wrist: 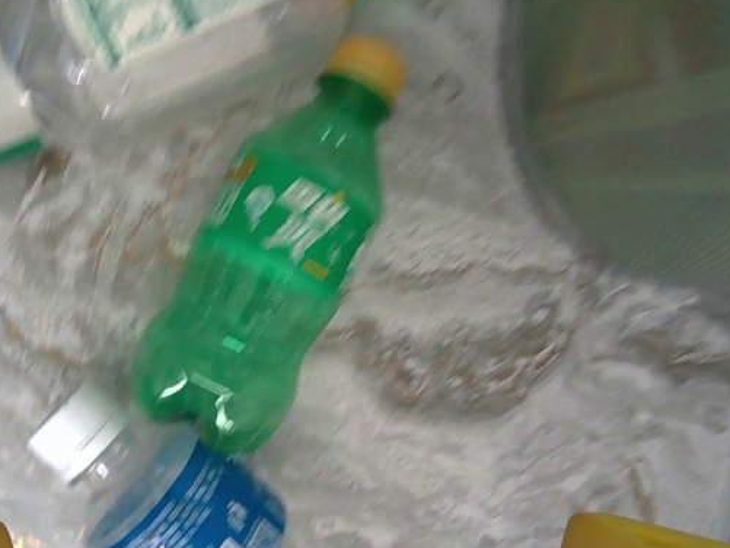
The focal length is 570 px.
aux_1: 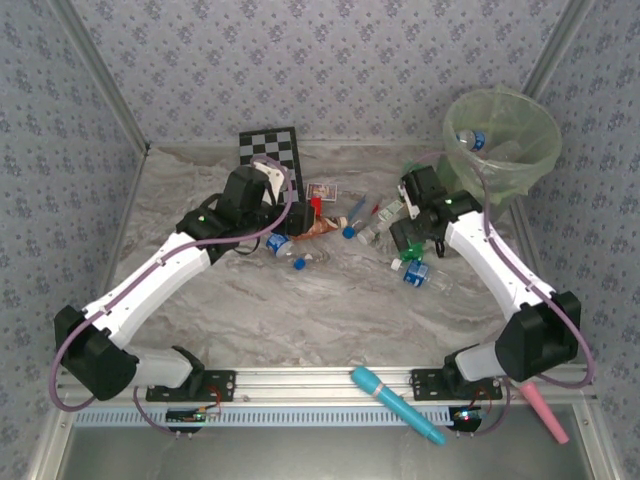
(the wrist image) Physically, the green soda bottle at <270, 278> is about 154 mm in length.
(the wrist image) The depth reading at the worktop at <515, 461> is 287 mm.
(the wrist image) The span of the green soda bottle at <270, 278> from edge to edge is 52 mm.
